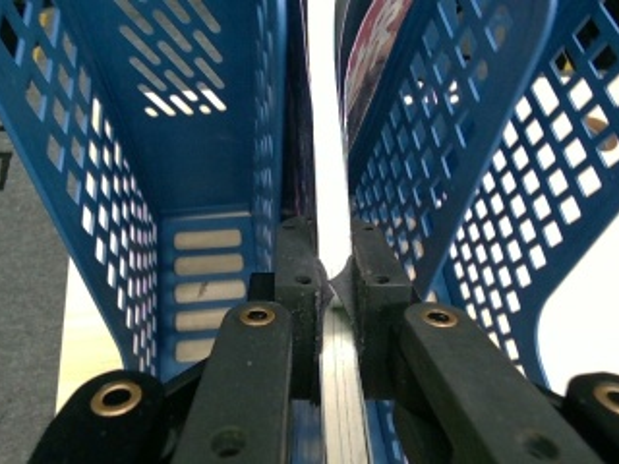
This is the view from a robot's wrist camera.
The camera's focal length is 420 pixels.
**Question:** Depth estimate for pixel column 231, row 91, please.
A: 13.6 cm B: 25.1 cm
**Answer:** B

**Question:** Depth estimate for pixel column 14, row 261, please.
A: 56.9 cm B: 98.7 cm C: 32.7 cm D: 171.4 cm
**Answer:** B

**Question:** Depth estimate for pixel column 474, row 115, please.
A: 4.4 cm B: 11.0 cm C: 7.0 cm D: 17.3 cm
**Answer:** D

**Question:** Depth estimate for pixel column 339, row 300, please.
A: 4.5 cm B: 2.3 cm C: 9.0 cm D: 18.0 cm
**Answer:** C

**Question:** Depth estimate for pixel column 302, row 258, please.
A: 15.2 cm B: 5.5 cm C: 3.3 cm D: 9.2 cm
**Answer:** D

**Question:** Depth estimate for pixel column 144, row 196, please.
A: 6.5 cm B: 30.5 cm C: 14.1 cm D: 3.0 cm
**Answer:** B

**Question:** dist pixel column 231, row 91 to pixel column 302, row 258?
A: 27.5 cm B: 40.1 cm C: 18.9 cm D: 58.4 cm
**Answer:** C

**Question:** How far back from the lens is pixel column 575, row 345?
A: 22.6 cm B: 13.8 cm C: 37.1 cm D: 60.7 cm
**Answer:** C

